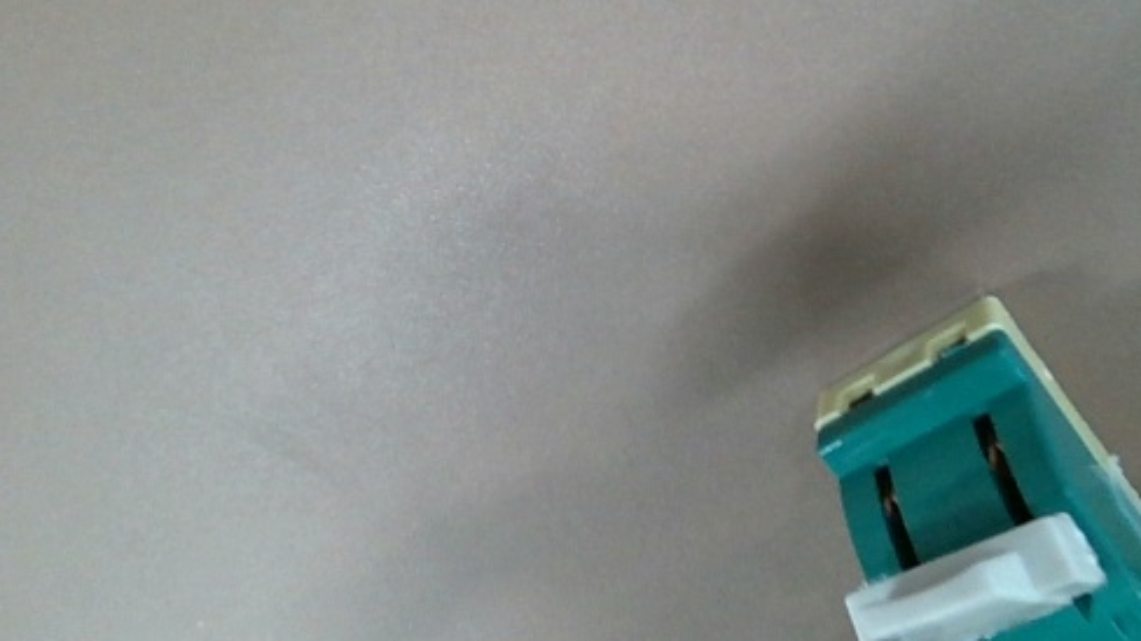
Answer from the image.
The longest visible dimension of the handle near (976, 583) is 1.7in.
